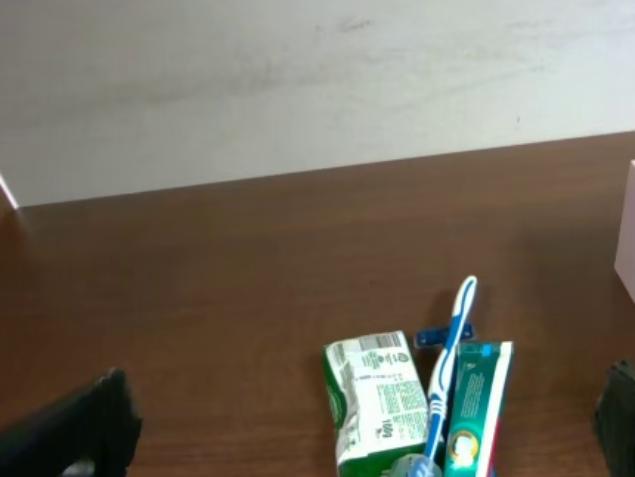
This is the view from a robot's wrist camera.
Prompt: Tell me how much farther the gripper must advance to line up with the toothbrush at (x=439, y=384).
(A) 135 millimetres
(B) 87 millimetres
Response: A

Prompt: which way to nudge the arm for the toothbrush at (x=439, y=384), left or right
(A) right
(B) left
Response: A

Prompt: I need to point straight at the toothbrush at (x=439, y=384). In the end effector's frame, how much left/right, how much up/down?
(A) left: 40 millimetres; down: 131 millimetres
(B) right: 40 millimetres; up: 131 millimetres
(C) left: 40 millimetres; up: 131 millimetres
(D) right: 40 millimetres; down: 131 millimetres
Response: D

